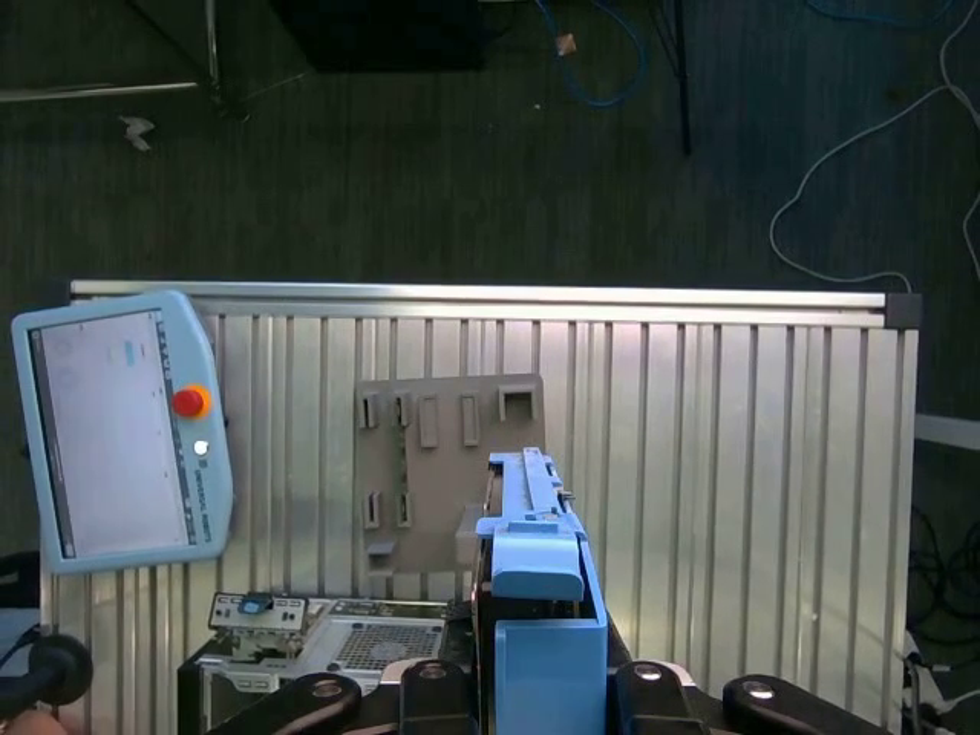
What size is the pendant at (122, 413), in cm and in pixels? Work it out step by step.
Real size ~ 29.6 cm
Endpoints: (107, 298), (143, 566)
Apparent size = sqrt((143 - 107)**2 + (566 - 298)**2) = 270 px
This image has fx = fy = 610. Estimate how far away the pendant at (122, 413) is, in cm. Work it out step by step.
Depth = focal length * real size / apparent size = 610 * 29.6 / 270 = 66.9 cm
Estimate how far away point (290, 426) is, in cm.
68.7
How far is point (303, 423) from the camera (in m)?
0.687
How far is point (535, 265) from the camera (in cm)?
150.2
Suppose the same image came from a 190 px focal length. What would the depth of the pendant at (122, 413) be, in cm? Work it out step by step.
Depth = focal length * real size / apparent size = 190 * 29.6 / 270 = 20.8 cm
